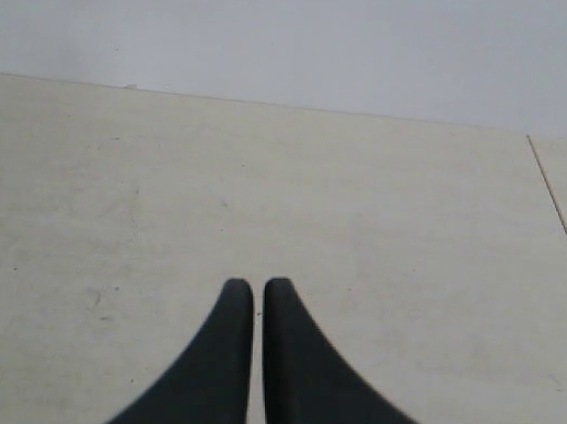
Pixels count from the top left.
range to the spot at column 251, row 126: 0.76 m
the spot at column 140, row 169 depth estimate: 0.68 m
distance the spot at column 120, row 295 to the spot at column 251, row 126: 0.31 m
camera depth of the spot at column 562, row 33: 0.67 m
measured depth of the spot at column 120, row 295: 0.55 m
